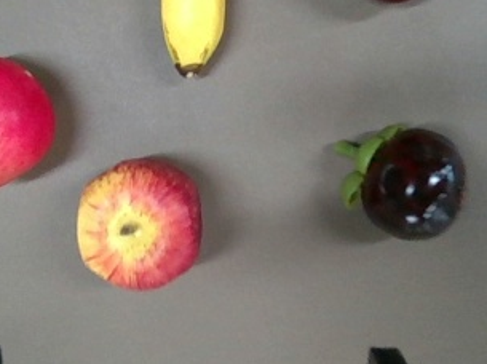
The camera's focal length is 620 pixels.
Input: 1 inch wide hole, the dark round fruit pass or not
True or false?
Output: False.
